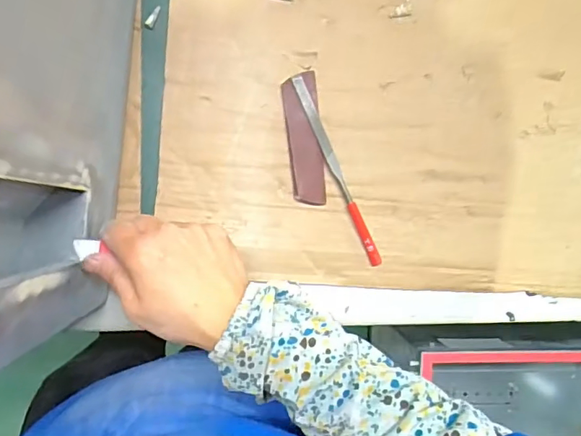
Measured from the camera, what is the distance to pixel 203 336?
0.316 m

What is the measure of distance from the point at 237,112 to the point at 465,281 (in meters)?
0.260

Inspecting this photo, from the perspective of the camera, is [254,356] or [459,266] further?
[459,266]

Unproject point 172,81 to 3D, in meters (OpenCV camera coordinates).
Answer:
(-0.100, -0.117, 0.434)

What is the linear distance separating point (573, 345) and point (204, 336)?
82.0cm

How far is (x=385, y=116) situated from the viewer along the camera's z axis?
0.454m

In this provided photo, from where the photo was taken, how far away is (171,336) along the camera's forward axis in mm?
317

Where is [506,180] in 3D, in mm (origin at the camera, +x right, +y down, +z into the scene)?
(202, -35, 466)

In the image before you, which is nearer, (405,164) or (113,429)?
(113,429)

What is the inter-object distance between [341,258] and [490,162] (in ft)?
0.545

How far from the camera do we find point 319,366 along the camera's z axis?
1.022 ft

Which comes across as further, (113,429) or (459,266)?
(459,266)

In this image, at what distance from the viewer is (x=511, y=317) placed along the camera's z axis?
469 millimetres

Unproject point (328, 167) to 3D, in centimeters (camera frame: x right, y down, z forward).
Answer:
(3.4, -4.5, 44.4)

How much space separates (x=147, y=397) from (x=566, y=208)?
402 mm

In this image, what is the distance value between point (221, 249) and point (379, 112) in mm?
205

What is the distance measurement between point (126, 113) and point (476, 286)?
35.0cm

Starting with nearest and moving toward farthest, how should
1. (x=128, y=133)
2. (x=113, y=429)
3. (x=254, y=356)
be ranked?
(x=254, y=356)
(x=113, y=429)
(x=128, y=133)

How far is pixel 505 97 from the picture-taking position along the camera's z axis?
18.19 inches

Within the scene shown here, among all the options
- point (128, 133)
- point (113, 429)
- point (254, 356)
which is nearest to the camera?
point (254, 356)

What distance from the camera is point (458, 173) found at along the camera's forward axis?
0.462 metres

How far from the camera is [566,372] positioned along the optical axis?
1140 millimetres

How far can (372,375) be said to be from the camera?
1.012 feet
